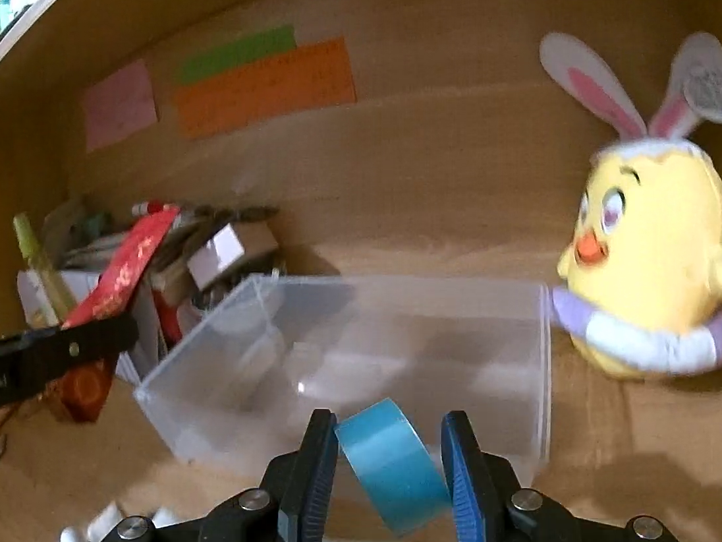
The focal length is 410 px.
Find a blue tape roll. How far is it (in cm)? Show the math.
Location: (387, 455)
Edge pixels: (361, 485), (425, 448)
Apparent size = √((425 − 361)² + (485 − 448)²) = 74 px
True size ≈ 1.9 cm
Distance = focal length × true size / apparent size = 410 × 1.9 / 74 = 10.5 cm
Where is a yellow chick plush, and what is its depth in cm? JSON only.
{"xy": [657, 282], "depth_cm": 20.9}
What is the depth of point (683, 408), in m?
0.243
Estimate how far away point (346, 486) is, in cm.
22.7
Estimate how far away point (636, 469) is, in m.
0.215
